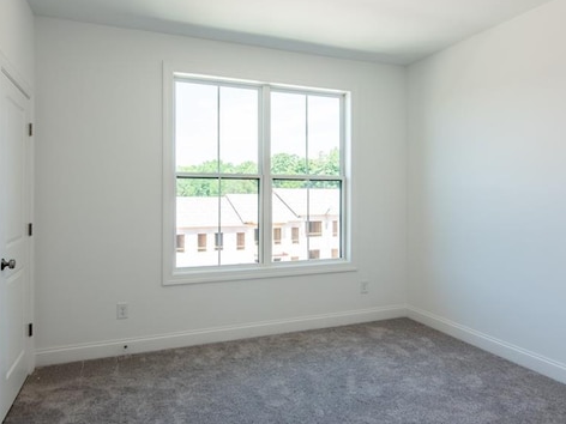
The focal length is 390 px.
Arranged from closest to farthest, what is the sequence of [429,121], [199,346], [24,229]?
[24,229], [199,346], [429,121]

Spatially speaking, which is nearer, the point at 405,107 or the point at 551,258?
the point at 551,258

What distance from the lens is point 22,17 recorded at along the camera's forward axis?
2511 mm

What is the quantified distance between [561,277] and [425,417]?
1.44 metres

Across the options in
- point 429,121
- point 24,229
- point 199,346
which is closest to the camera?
point 24,229

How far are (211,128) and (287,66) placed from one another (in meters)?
0.96

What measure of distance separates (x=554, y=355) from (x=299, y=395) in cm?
188

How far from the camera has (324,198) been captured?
4069 mm

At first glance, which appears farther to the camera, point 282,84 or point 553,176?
point 282,84

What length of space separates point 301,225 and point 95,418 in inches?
93.6

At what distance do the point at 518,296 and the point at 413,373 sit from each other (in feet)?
3.43

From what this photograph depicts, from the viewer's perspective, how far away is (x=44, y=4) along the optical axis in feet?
8.76

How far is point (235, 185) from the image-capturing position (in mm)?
3638

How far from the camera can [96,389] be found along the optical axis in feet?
8.46

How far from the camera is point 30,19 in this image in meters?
2.73

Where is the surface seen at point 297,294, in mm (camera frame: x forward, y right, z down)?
(3841, 138, 792)

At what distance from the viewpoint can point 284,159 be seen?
12.6ft

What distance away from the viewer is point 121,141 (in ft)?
10.2

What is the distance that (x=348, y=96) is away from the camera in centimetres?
405

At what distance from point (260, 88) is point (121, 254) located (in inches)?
77.6

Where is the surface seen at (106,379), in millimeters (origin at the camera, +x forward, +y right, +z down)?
(2734, -1252, 1179)

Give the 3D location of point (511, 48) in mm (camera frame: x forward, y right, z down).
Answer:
(3172, 1799, -1298)

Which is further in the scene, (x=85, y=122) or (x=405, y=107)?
(x=405, y=107)
